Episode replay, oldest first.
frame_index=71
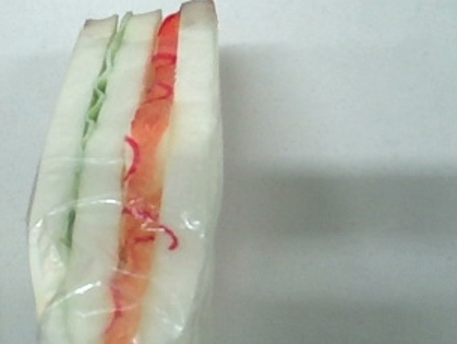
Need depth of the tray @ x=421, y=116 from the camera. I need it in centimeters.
25.4

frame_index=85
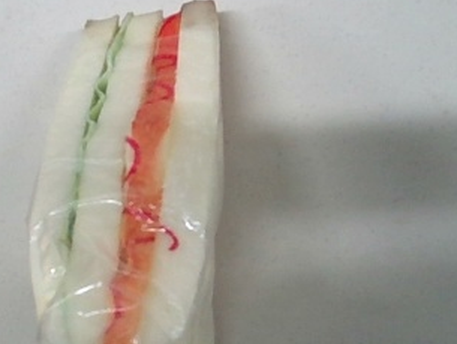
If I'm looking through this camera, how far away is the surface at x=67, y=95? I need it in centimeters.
16.3

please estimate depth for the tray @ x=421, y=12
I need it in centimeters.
20.3

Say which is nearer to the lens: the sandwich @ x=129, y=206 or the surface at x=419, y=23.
sandwich @ x=129, y=206

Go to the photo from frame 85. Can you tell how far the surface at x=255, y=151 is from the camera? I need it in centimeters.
21.6

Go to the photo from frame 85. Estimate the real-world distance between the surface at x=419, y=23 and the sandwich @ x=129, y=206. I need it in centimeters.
12.2

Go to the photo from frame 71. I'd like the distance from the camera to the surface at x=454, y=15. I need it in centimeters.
24.7

